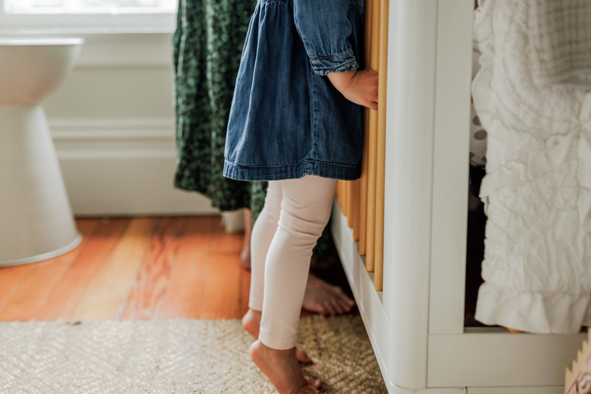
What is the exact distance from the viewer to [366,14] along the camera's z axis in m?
0.94

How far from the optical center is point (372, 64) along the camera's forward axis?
88cm

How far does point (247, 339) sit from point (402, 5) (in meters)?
0.72

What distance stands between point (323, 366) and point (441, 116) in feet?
1.83

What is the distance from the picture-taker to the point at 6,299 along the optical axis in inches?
53.3

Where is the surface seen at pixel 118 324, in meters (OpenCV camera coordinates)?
(-0.34, 0.25, 1.24)

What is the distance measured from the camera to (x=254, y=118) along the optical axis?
35.3 inches

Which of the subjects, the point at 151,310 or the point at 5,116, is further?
the point at 5,116

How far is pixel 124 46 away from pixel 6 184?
0.57 metres

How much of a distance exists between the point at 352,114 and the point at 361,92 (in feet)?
0.31

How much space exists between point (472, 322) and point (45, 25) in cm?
167

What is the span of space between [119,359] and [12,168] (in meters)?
0.69

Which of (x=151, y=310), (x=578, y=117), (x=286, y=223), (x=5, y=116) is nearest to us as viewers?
(x=578, y=117)

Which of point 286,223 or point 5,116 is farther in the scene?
point 5,116

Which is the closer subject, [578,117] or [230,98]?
[578,117]

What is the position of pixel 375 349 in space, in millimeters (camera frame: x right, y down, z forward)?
(108, 204, 865)

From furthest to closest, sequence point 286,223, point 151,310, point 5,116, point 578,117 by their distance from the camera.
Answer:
point 5,116
point 151,310
point 286,223
point 578,117

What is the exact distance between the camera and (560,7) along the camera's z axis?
0.66 m

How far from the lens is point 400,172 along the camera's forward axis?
2.32ft

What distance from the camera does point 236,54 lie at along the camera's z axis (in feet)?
4.61

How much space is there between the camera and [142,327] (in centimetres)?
123

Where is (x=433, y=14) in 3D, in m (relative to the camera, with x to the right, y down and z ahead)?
(0.14, -0.19, 0.67)

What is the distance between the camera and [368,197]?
0.89 metres
